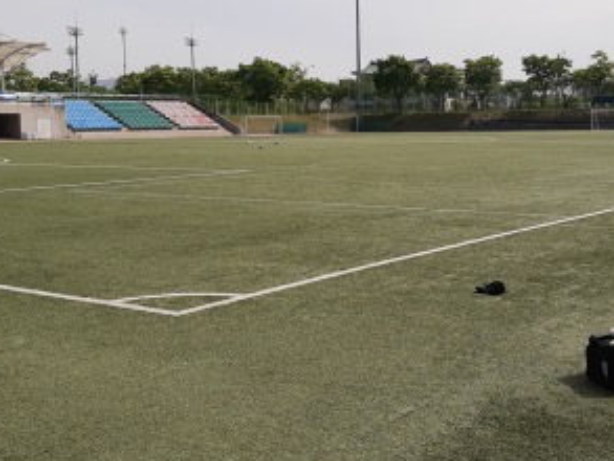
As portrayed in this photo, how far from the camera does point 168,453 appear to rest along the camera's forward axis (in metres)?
5.09

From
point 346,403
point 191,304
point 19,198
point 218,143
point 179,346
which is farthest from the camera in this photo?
point 218,143

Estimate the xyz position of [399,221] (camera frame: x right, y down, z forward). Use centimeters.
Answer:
(162, -16, 1529)

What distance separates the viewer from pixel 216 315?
8446 millimetres

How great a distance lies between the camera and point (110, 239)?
1362 centimetres

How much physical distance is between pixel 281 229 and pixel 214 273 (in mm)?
3966

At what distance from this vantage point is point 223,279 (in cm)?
1021

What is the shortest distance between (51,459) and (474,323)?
4.14 meters

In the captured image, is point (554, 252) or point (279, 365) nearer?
point (279, 365)

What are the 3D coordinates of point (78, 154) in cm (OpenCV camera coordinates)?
(-1099, -371, 4333)

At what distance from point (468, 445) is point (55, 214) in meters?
13.3

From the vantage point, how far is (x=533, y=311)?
8.34 meters

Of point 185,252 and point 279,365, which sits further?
point 185,252

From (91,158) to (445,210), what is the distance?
82.3 ft

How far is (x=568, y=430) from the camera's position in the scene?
5.24 metres

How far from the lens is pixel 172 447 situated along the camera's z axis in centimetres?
518

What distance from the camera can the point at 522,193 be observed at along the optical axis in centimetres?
1963

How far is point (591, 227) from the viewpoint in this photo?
1391cm

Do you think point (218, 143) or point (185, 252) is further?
point (218, 143)

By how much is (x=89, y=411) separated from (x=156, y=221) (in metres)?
10.2

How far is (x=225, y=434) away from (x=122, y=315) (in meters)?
3.47

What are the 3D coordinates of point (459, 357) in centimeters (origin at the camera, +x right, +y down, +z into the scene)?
(120, 99, 686)

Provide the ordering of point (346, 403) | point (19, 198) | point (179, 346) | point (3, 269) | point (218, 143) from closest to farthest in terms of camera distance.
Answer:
point (346, 403)
point (179, 346)
point (3, 269)
point (19, 198)
point (218, 143)
